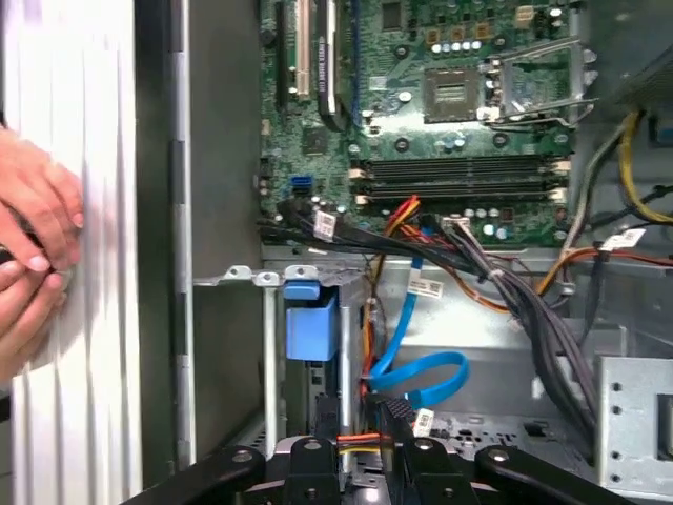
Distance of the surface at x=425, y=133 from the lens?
331 mm.
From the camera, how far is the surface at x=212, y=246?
267 mm.
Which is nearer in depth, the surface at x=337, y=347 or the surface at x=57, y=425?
The surface at x=337, y=347.
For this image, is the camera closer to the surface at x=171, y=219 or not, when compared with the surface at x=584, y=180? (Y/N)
Y.
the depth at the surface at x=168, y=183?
205 mm.
